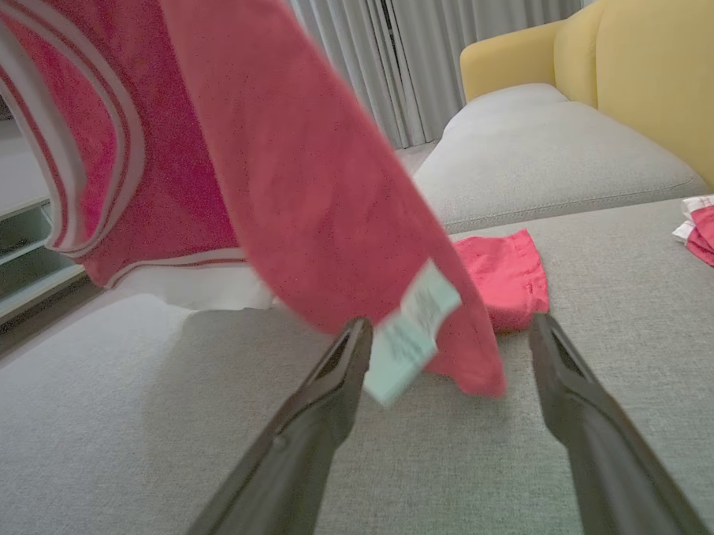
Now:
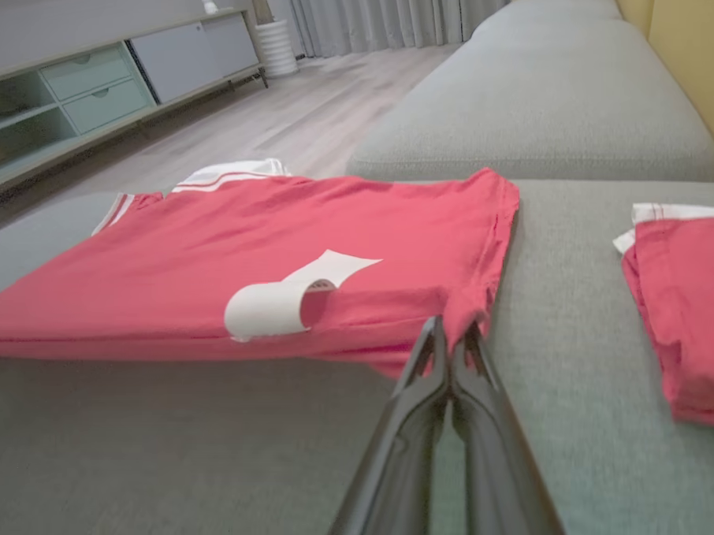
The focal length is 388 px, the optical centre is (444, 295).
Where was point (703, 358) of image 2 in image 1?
out of view
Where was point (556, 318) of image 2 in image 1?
[658, 290]
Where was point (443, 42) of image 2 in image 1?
[408, 145]
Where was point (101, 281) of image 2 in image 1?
hidden
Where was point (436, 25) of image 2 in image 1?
[401, 133]
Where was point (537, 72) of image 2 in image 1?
[524, 143]
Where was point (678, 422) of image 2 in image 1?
out of view
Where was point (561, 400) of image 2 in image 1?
[698, 340]
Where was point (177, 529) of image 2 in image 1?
[405, 507]
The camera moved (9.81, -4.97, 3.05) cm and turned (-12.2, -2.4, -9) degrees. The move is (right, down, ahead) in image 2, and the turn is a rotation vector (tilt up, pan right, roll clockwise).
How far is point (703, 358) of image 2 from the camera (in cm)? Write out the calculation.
Same point in image 1: out of view, so can't triangulate
Depth ~ 15.6 cm
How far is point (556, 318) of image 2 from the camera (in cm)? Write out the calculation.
Same point in image 1: (658, 290)
Lens distortion: small
Corrected for the turn = (658, 290) rotated by (12.2, 2.4, 9) degrees = (688, 242)
Parallax in x = 688 - 556 = 132 px
Pixels from centre = 688 - 444 = 244 px
Depth = (focal length * move right - pixels from centre * move ahead) / parallax = (388 * 9.81 - 244 * 3.05) / 132 = (3806.28 - 744.2) / 132 = 3062.08 / 132 = 23.2 cm
